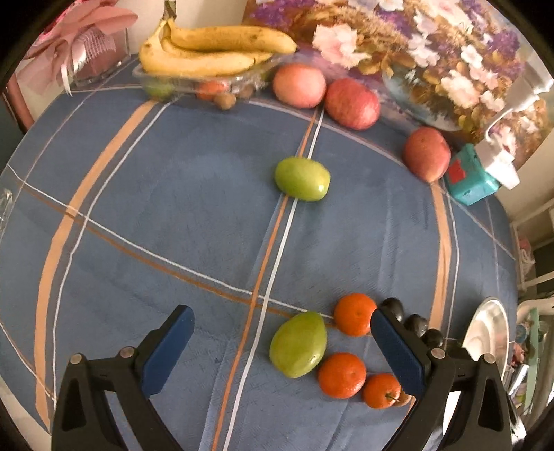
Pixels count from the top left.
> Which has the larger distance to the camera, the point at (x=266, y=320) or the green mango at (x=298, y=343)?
the point at (x=266, y=320)
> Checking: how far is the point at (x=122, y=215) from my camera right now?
15.8 cm
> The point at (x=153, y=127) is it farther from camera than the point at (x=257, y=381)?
yes
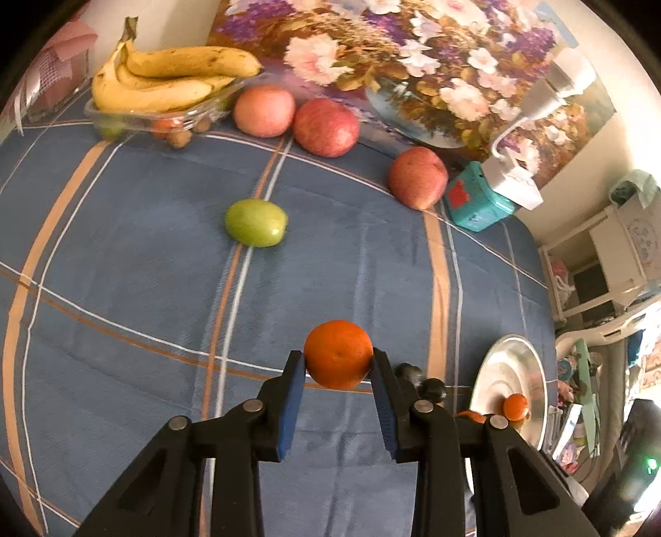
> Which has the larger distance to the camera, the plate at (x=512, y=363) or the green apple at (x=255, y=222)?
the plate
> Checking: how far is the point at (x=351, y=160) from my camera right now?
29.1 cm
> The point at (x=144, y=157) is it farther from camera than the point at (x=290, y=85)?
no
